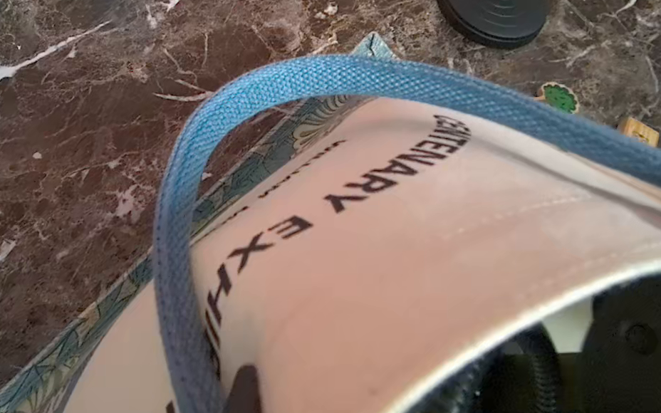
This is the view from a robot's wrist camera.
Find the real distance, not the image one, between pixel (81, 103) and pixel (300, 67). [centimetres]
~31.6cm
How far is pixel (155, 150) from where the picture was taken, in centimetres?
~38.5cm
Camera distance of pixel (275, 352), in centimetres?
~9.3cm
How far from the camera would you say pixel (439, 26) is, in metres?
~0.485m
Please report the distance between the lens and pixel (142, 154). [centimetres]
~38.1cm
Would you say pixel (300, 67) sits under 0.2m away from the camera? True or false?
true
